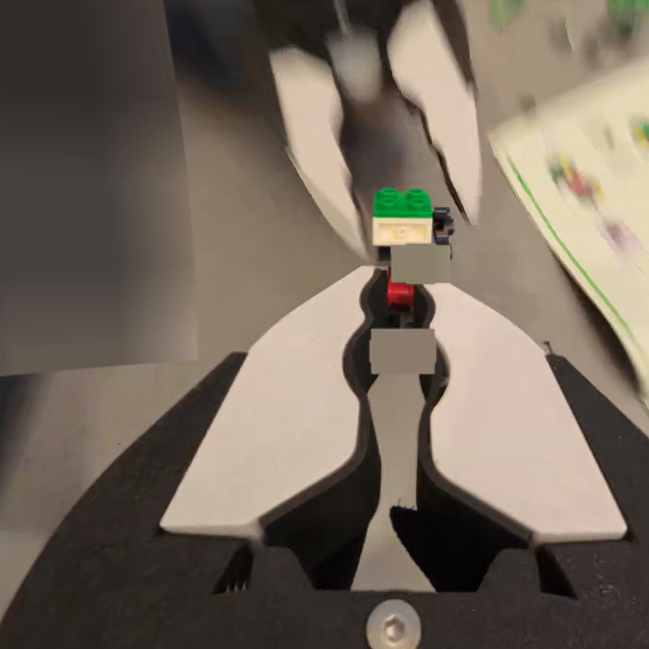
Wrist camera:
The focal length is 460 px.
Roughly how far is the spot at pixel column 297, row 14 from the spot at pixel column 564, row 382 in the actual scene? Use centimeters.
Approximately 19.9 centimeters.

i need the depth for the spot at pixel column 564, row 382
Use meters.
Approximately 0.082 meters.

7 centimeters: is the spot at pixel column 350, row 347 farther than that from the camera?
Yes.

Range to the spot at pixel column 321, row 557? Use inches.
Approximately 3.0 inches.

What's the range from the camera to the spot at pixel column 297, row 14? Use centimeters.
Approximately 20.3 centimeters.

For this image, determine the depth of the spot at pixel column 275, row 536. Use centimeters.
Approximately 6.6 centimeters.

